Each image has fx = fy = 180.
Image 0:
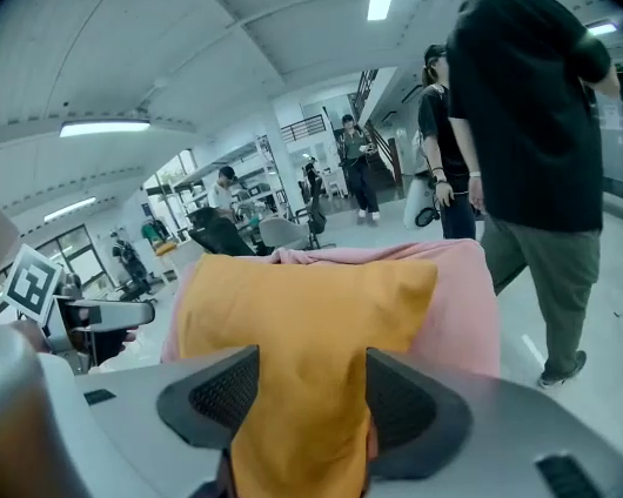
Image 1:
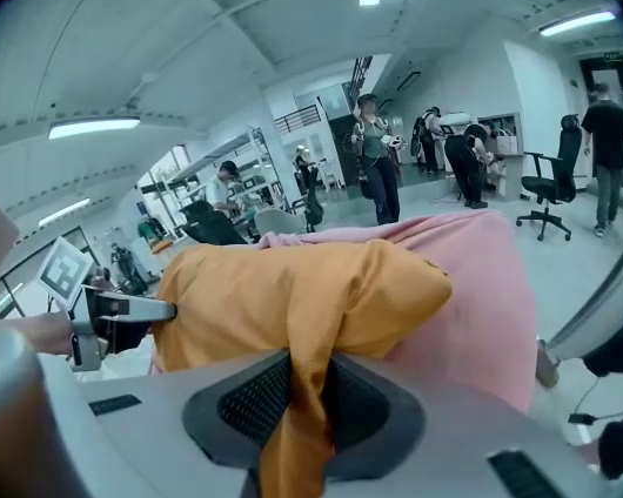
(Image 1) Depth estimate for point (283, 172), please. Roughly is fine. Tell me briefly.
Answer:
It's roughly 2.9m from the lens.
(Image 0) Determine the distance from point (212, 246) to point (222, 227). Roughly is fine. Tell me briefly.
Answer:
roughly 0.3m
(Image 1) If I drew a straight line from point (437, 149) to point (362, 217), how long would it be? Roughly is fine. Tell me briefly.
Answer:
2.5m or so.
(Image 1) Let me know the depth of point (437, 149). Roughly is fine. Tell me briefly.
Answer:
I'd estimate 3.1m.
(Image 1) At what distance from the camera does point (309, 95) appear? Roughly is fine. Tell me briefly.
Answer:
I'd say 6.4m.
